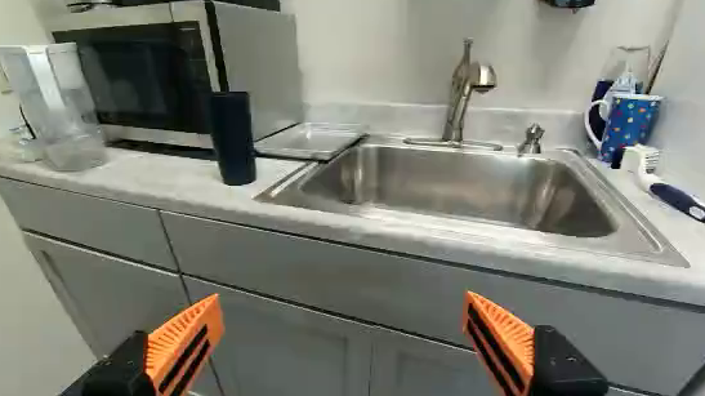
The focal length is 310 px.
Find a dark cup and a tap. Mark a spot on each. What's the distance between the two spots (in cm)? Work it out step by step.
Dark cup: pixel (230, 110), depth ~ 54.0 cm
Tap: pixel (530, 146), depth ~ 78.2 cm
Gap across the image ~ 68.0 cm
Depth gap = 78.2 - 54.0 = 24.2 cm
Straight-line distance = sqrt(gap across the image**2 + depth gap**2) = sqrt(68.0**2 + 24.2**2) = 72.2 cm
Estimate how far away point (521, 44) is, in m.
0.785
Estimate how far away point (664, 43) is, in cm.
67.5
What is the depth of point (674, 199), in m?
0.501
